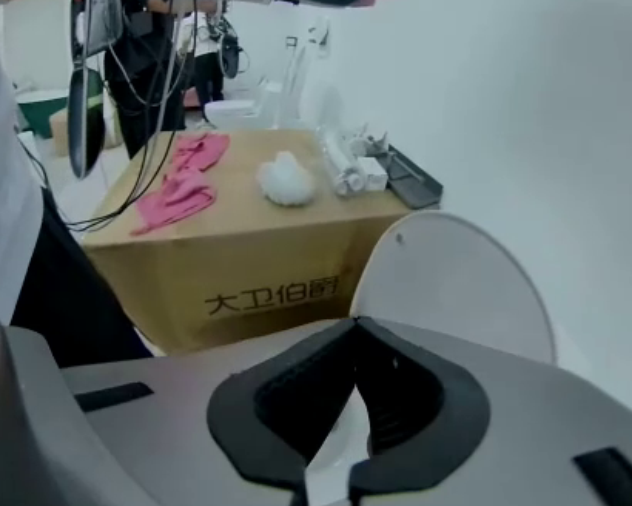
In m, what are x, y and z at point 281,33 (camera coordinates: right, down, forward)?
(-0.513, -2.495, 1.987)

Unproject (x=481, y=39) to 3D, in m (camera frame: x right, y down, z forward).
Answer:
(0.337, -0.437, 0.279)

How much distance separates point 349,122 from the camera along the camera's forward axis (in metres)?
0.951

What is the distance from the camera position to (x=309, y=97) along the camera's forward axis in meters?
1.522

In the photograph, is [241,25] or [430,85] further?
[241,25]

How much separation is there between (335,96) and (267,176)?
89.0cm

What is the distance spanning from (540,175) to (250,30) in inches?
123.81

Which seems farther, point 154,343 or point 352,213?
point 154,343

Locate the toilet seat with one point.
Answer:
[457, 281]

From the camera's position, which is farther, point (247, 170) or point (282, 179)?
point (247, 170)

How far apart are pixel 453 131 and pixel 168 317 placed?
0.827 metres

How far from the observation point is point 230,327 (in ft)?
2.125

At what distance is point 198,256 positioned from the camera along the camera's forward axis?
1.445 feet

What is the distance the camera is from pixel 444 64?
0.393 metres

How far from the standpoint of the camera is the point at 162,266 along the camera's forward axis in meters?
0.435

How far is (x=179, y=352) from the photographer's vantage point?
2.268 ft

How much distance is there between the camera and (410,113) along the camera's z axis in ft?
1.824

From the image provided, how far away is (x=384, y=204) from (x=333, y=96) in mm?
910
